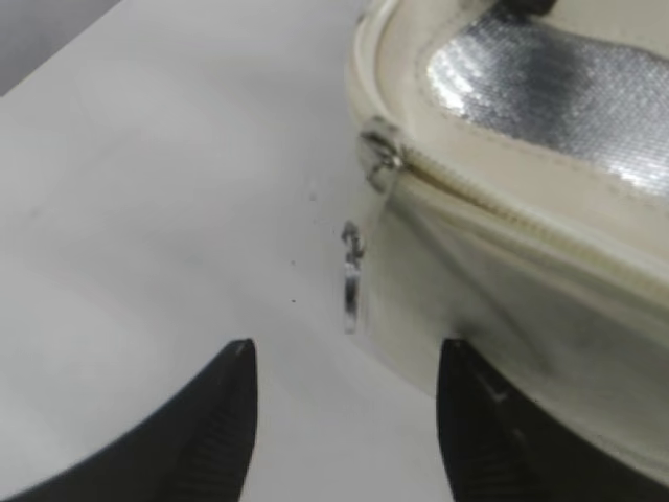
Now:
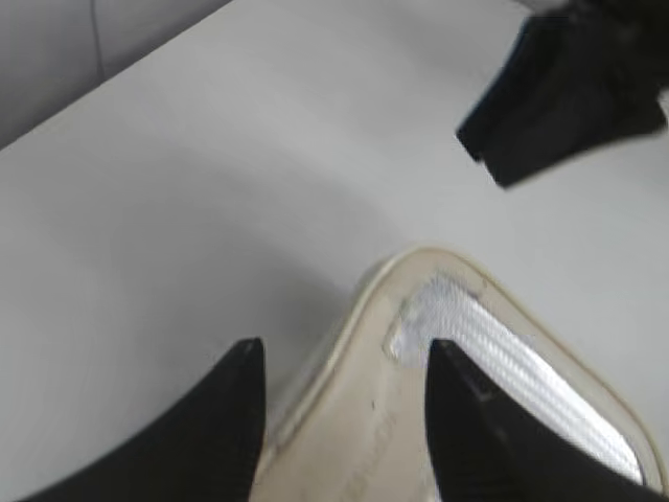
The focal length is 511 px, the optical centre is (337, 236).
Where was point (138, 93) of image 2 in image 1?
out of view
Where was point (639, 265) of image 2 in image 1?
out of view
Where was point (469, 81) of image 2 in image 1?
out of view
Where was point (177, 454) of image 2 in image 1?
on the gripper
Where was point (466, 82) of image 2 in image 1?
out of view
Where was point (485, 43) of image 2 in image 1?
out of view
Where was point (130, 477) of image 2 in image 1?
on the gripper
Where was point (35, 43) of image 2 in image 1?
out of view
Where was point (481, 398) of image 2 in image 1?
on the gripper
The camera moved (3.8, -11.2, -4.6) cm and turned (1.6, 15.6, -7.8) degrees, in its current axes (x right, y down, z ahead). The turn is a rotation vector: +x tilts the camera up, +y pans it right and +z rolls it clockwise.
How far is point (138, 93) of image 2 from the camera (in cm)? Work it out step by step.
In image 1: out of view, so can't triangulate
Estimated depth ≈ 31.8 cm
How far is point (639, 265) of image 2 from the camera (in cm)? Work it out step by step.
In image 1: out of view, so can't triangulate
Estimated depth ≈ 35.9 cm
